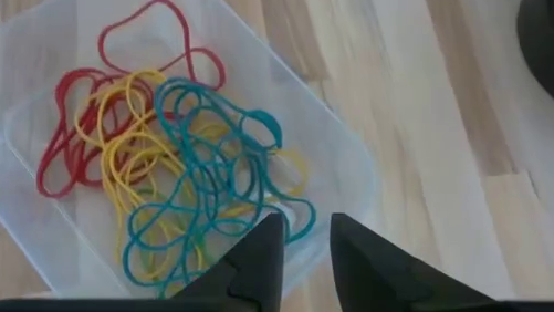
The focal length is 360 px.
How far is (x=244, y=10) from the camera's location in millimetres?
266

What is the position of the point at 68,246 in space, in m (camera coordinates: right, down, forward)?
(-0.121, 0.052, 0.204)

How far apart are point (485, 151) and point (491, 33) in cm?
10.1

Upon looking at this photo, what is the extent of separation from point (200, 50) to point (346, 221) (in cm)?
19.2

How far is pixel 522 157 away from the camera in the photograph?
257 millimetres

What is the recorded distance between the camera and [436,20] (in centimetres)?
28.4

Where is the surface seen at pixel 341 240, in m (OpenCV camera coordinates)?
(0.017, 0.022, 0.093)

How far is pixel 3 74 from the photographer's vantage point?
0.229m

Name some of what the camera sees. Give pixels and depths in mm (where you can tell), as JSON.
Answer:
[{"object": "bin", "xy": [358, 179], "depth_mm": 237}, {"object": "bands", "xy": [178, 174]}]

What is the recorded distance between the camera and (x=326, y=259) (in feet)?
0.720

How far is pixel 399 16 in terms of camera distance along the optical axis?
0.281m

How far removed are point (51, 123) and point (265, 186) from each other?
0.141m

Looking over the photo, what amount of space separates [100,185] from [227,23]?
141 mm

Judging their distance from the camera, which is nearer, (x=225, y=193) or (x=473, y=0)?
(x=225, y=193)

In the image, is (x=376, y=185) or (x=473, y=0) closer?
(x=376, y=185)

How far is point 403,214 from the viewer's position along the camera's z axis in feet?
0.767

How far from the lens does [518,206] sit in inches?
9.66

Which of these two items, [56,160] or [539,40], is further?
[539,40]
